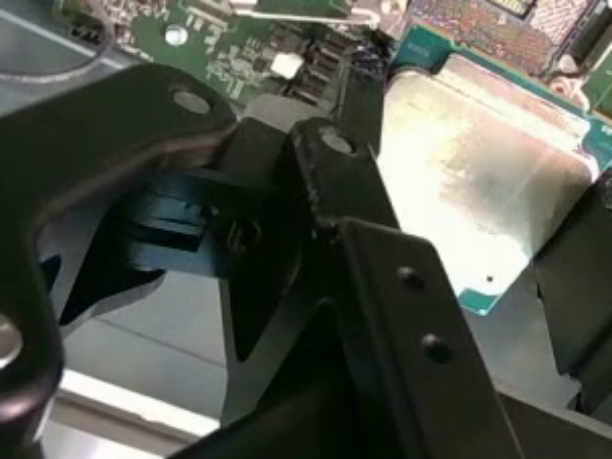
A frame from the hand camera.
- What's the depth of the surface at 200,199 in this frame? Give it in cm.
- 10.6 centimetres
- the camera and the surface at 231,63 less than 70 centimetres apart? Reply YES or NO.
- YES
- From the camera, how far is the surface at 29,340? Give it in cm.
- 6.8 centimetres
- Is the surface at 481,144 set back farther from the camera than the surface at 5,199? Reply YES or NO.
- YES
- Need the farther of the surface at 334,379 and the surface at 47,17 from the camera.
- the surface at 47,17
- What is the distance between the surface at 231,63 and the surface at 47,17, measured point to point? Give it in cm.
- 6.9 centimetres
